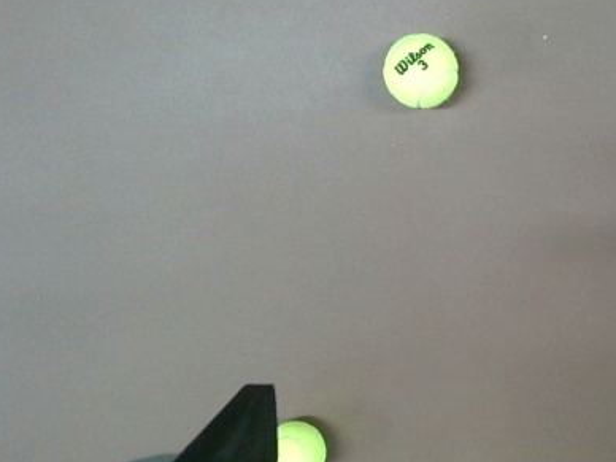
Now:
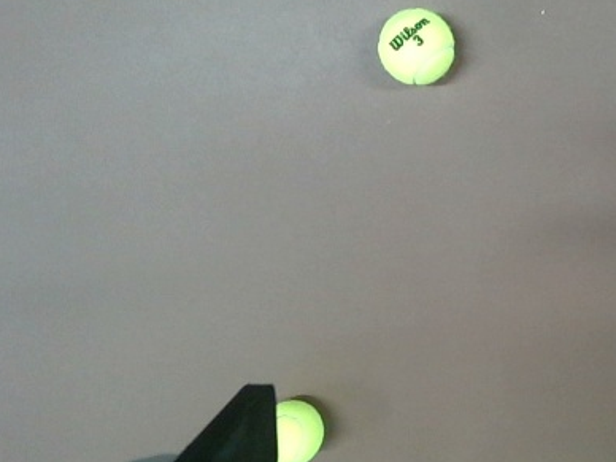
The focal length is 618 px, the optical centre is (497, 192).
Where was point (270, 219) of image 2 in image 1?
[275, 240]
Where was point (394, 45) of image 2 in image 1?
[399, 69]
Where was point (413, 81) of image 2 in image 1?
[418, 105]
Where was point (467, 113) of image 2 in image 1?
[470, 136]
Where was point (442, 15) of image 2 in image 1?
[446, 40]
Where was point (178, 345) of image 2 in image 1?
[182, 365]
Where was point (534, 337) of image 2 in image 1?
[536, 358]
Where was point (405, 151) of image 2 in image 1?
[409, 173]
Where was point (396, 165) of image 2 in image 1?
[400, 187]
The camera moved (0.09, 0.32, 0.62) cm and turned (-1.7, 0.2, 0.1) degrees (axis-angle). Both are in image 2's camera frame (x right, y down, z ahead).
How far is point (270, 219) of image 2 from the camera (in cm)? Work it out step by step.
Match in image 1: (275, 240)
Lens distortion: small
Corrected for the turn = (275, 240) rotated by (1.7, -0.2, -0.1) degrees = (273, 222)
Shift in x = 273 - 270 = 3 px, too small to triangulate
Depth by eye ≈ 62.8 cm
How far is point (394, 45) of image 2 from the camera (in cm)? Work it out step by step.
Match in image 1: (399, 69)
Lens distortion: small
Corrected for the turn = (399, 69) rotated by (1.7, -0.2, -0.1) degrees = (396, 50)
Shift in y = 50 - 45 = 5 px, too small to triangulate
Depth by eye ≈ 53.8 cm
